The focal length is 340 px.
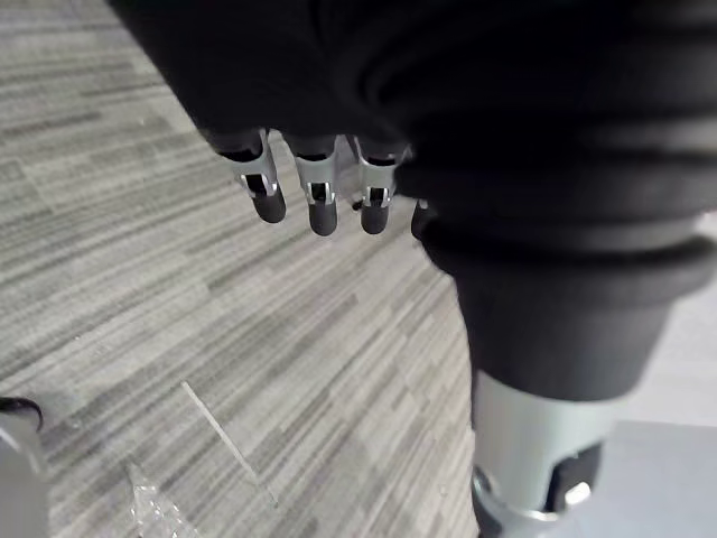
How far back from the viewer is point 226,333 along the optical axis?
2.060 feet

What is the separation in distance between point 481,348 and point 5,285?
1.992 ft

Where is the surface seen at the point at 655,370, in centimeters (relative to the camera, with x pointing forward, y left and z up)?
(109.2, -92.6, -28.7)

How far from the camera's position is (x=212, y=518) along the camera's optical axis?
1.829ft

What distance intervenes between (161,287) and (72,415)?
209 mm

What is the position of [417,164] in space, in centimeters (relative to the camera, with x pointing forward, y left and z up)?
(6.2, -0.9, 2.2)

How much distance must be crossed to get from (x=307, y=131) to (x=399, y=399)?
926mm

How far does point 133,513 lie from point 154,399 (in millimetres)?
156

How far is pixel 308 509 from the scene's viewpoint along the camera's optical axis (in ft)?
2.239

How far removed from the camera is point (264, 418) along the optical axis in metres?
0.651

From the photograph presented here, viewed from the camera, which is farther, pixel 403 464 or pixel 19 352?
pixel 403 464

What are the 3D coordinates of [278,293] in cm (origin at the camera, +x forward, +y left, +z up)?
(71.9, 19.2, -2.6)

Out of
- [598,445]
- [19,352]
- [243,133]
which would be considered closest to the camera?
[598,445]

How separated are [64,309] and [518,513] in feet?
1.977

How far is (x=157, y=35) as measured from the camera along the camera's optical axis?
6.5cm

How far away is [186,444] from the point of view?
54.9 cm

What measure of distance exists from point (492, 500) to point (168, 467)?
615 millimetres

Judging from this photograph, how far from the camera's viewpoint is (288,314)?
729mm

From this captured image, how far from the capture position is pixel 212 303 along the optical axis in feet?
2.027

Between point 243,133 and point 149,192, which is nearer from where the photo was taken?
point 243,133

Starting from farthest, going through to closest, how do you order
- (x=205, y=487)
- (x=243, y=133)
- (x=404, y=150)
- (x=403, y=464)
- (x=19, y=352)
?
(x=403, y=464) > (x=205, y=487) > (x=19, y=352) > (x=404, y=150) > (x=243, y=133)

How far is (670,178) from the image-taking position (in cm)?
4.5
